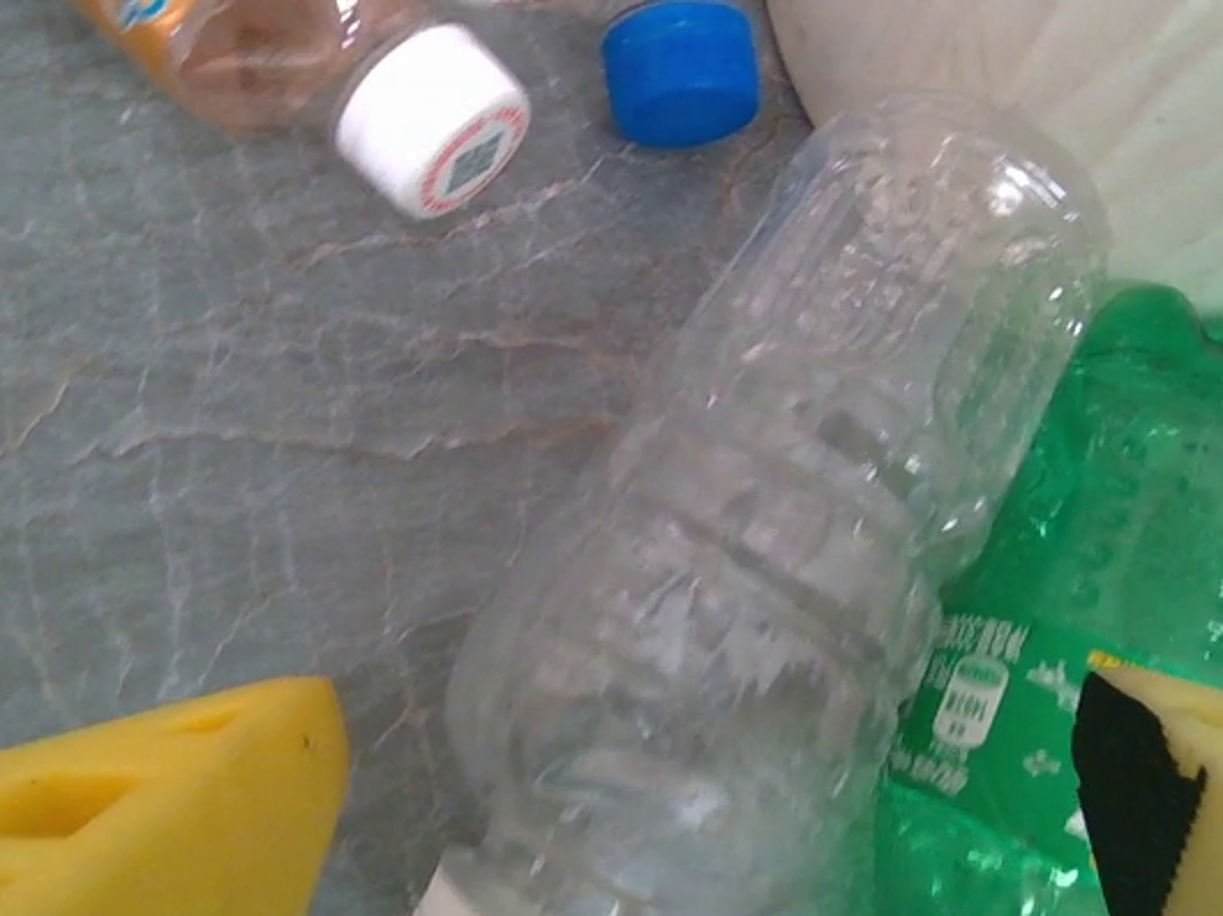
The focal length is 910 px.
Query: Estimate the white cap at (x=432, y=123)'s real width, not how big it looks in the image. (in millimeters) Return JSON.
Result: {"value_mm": 29}
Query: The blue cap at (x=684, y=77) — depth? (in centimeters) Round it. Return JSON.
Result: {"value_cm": 17}
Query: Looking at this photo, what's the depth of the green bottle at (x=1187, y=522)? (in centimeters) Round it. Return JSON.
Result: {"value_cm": 14}
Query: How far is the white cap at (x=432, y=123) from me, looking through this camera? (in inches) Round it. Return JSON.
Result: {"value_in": 6}
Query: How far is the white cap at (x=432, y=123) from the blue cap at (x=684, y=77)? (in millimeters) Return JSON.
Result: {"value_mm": 49}
